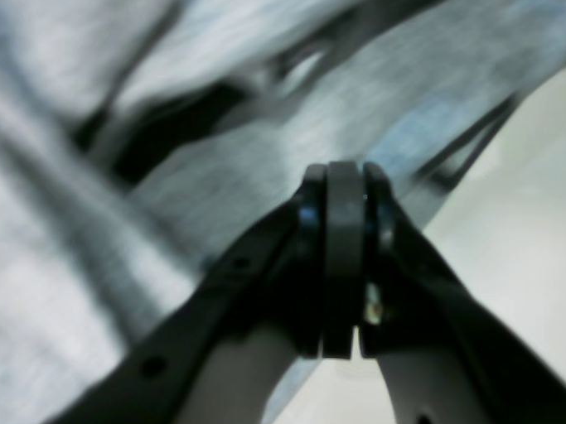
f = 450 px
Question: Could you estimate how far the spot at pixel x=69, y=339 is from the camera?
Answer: About 15.9 centimeters from the camera.

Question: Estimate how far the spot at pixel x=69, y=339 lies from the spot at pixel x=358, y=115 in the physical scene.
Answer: My estimate is 12.0 centimeters.

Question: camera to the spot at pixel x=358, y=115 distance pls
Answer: About 14.3 centimeters from the camera.

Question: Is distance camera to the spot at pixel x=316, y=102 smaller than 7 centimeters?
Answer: No.

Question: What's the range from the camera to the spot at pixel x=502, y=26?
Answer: I'd estimate 13.7 centimeters.

